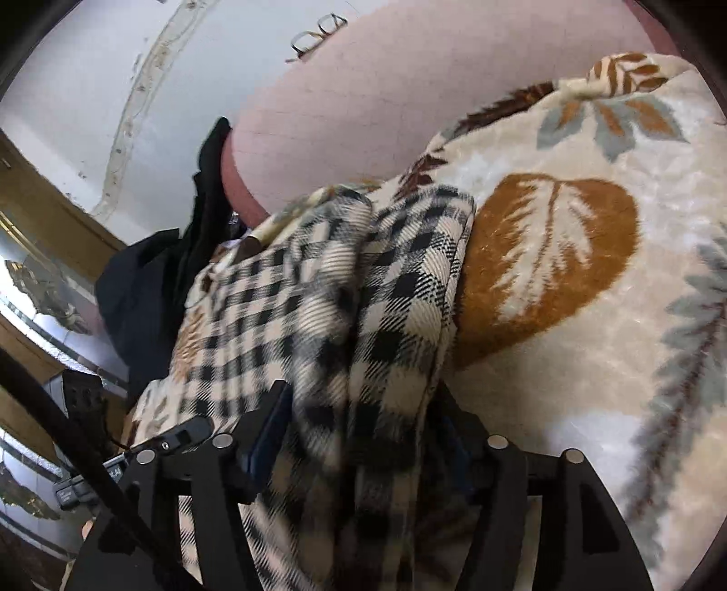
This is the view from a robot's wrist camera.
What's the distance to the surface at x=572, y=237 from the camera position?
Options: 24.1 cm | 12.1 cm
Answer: 12.1 cm
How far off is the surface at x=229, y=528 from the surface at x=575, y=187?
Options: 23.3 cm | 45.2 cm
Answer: 23.3 cm
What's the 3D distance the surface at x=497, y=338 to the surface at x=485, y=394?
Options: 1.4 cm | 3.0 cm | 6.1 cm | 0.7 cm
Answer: 3.0 cm
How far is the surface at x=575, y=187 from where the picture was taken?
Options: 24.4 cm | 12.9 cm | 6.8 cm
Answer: 12.9 cm
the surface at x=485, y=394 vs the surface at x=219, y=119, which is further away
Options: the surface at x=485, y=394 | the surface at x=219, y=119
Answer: the surface at x=219, y=119
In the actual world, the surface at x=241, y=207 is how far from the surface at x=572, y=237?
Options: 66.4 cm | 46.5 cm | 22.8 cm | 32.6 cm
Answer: 46.5 cm
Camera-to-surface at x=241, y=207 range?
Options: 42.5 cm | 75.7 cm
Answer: 42.5 cm
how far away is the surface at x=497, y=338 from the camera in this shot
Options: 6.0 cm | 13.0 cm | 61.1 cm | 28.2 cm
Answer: 13.0 cm
